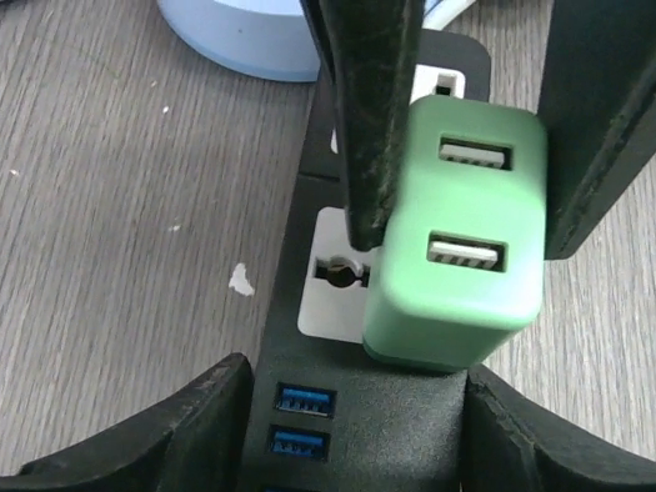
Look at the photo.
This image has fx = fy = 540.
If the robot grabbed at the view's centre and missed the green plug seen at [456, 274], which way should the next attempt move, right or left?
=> right
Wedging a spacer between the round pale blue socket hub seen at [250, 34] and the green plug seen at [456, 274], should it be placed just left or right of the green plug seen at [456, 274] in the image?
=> left
